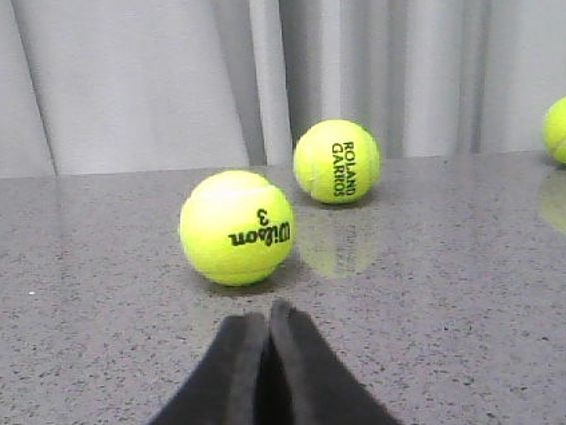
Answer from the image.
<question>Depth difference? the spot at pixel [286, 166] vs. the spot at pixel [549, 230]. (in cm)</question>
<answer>20.4 cm.</answer>
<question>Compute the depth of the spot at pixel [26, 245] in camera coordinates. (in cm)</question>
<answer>Depth: 48.4 cm.</answer>
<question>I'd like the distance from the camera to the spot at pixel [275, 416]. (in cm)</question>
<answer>10.2 cm, roughly.</answer>
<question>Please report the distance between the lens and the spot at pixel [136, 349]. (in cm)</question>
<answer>Maybe 33.2 cm.</answer>
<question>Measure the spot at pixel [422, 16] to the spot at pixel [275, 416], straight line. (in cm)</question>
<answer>That's roughly 59.0 cm.</answer>
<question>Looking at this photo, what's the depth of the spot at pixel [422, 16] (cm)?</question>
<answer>Approximately 63.3 cm.</answer>
